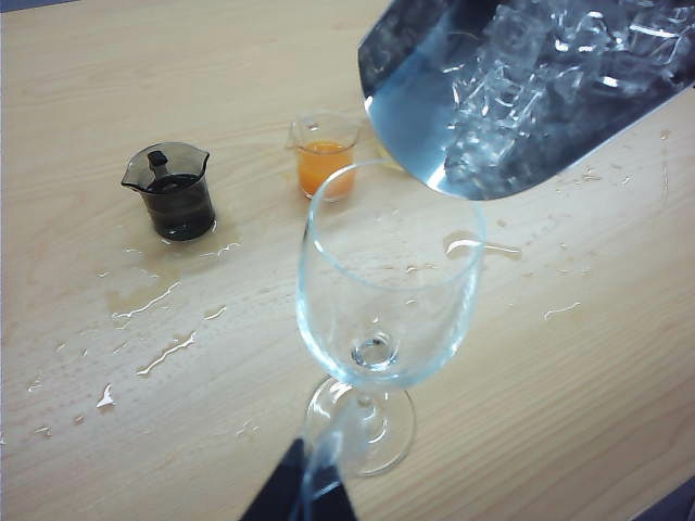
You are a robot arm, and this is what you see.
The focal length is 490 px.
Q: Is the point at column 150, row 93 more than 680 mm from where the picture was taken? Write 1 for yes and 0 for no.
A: 0
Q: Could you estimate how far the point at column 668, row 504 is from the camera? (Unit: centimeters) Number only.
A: 31
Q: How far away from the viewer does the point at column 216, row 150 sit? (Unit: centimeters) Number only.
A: 48
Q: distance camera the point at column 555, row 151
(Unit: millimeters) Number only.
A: 167
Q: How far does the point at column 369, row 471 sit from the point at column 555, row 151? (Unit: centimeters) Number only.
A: 23
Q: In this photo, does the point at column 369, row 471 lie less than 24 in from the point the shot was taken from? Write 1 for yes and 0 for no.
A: 1
